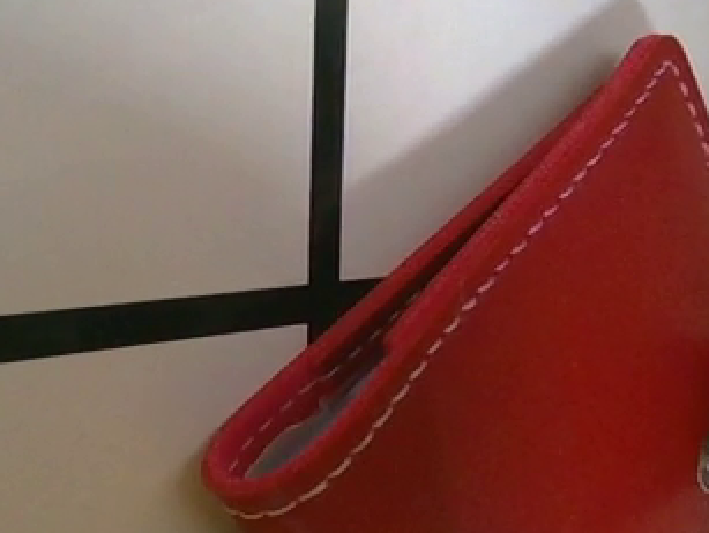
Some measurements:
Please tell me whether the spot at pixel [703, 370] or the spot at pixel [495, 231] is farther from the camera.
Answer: The spot at pixel [703, 370].
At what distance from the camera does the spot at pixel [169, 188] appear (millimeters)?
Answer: ~82 millimetres.
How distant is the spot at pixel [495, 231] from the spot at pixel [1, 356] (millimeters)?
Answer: ~48 millimetres.
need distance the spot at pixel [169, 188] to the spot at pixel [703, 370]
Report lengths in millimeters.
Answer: ~75 millimetres.
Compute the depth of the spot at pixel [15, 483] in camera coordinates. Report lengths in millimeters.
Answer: ~77 millimetres.
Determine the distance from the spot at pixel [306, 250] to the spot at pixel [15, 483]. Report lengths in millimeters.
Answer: ~35 millimetres.
